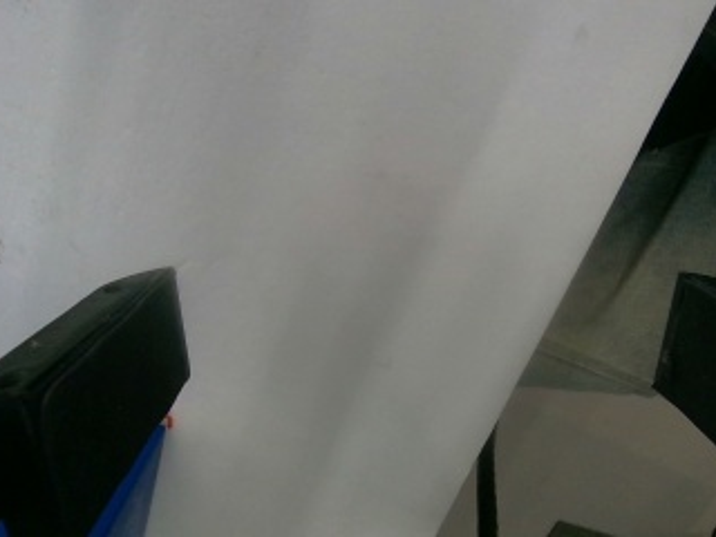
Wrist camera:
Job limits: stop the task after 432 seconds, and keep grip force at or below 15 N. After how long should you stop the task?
432 seconds
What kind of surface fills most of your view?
A broad, pale, mostly plain surface with soft shadows across it fills most of the view.
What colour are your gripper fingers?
Black
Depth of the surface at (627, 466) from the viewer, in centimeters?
The surface at (627, 466) sits about 105.9 centimeters away.
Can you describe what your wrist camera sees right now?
A large pale surface takes up most of the view, with its edge running diagonally down the right side. Dark gripper fingers show at the left and right edges, and a bit of something blue is visible at the lower left. Beyond the diagonal edge there is a dim background with grey and beige areas.
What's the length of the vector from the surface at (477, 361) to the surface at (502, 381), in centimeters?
I get 1.6 centimeters.
